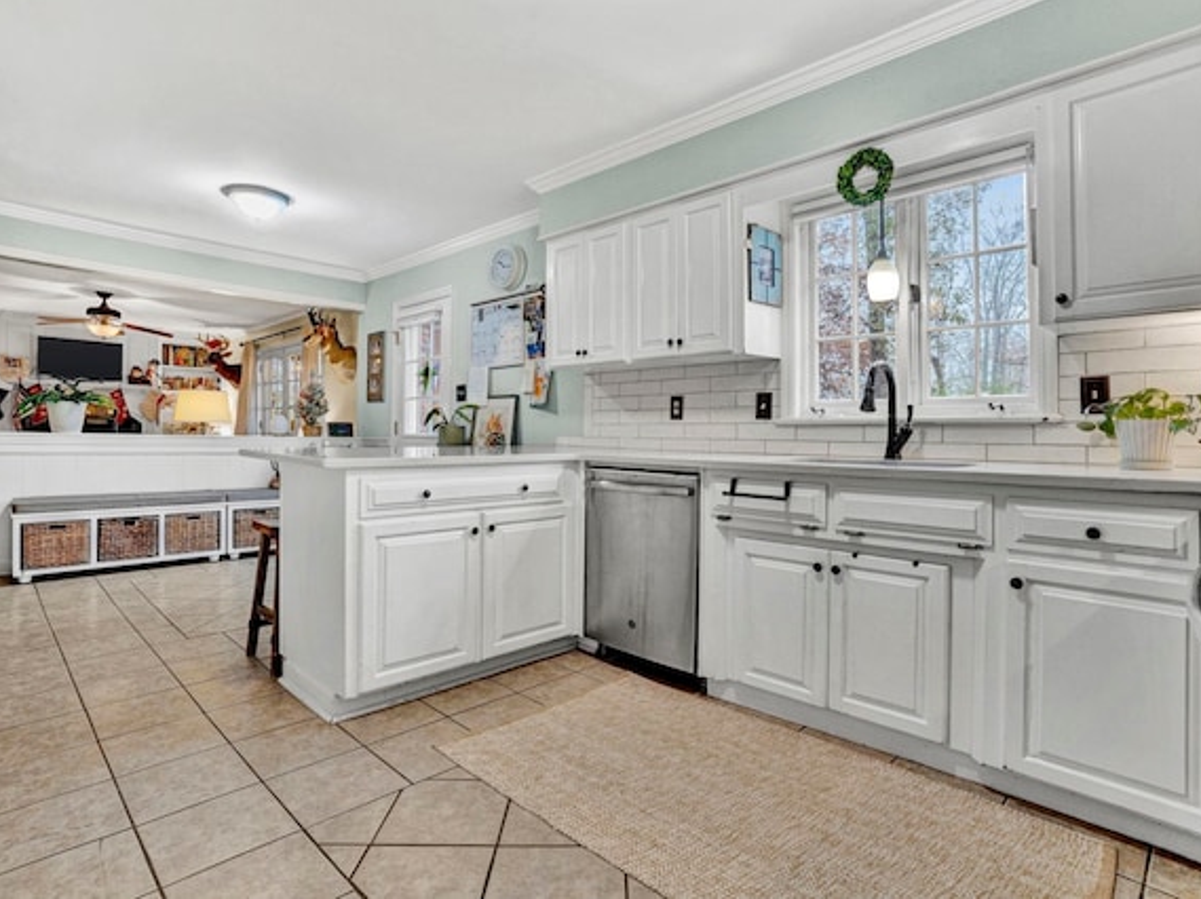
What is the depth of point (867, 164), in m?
2.602
